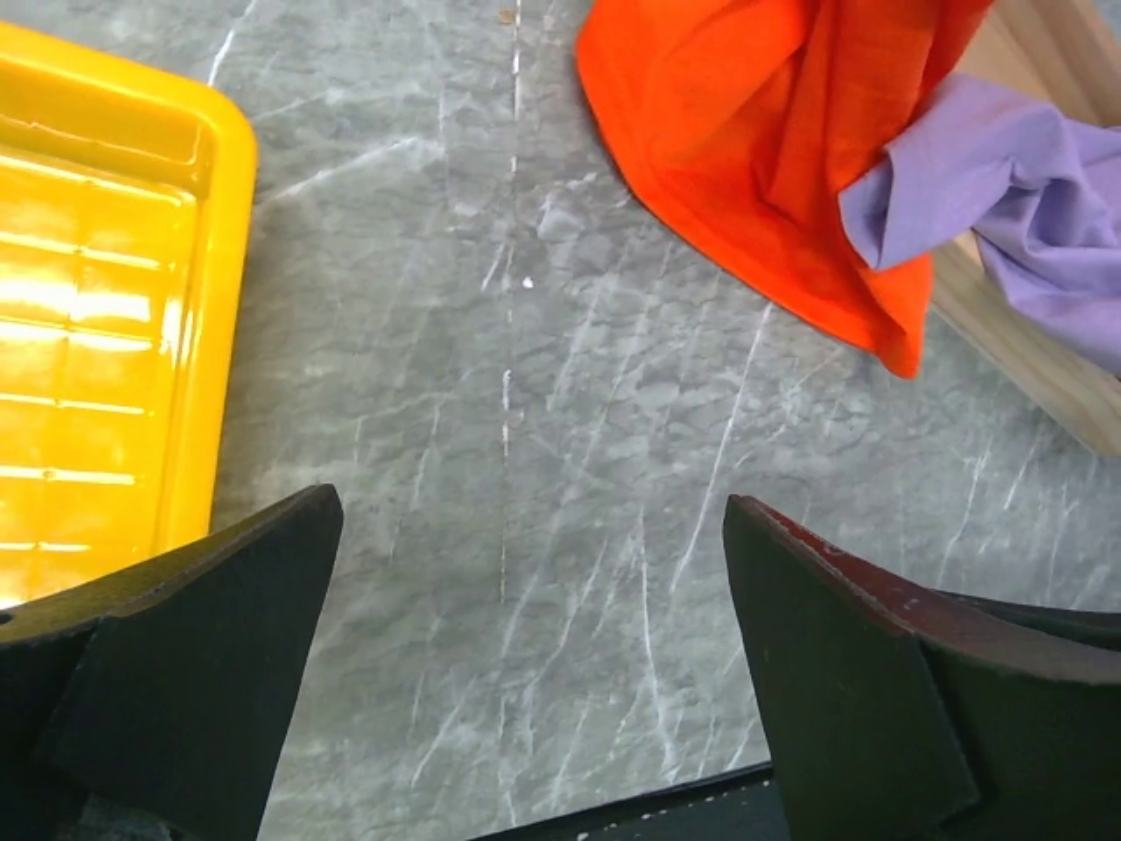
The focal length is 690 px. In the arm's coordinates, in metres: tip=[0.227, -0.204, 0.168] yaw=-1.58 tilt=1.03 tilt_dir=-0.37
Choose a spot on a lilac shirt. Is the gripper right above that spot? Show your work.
Lilac shirt: at (994, 165)
Where the gripper would land: (354, 480)
Gap right in the picture ≈ 0.298 m
Gap up in the picture ≈ 0.166 m
Picture right, in the arm's axes = (cos(yaw), sin(yaw)) = (cos(-1.58), sin(-1.58)) = (-0.009, -1.000)
Picture up, in the arm's axes = (-sin(yaw), cos(yaw)) = (1.000, -0.009)
Move = gap right * picture right + gap up * picture up = 0.298 * (-0.009, -1.000) + 0.166 * (1.000, -0.009) = (0.163, -0.299) m
Target = tip + move = (0.227, -0.204) + (0.163, -0.299) = (0.390, -0.503) m
Distance to move = sqrt(0.163^2 + (-0.299)^2) = 0.341 m
Lined up (within 0.02 m)? 0.341 >= 0.02, so no
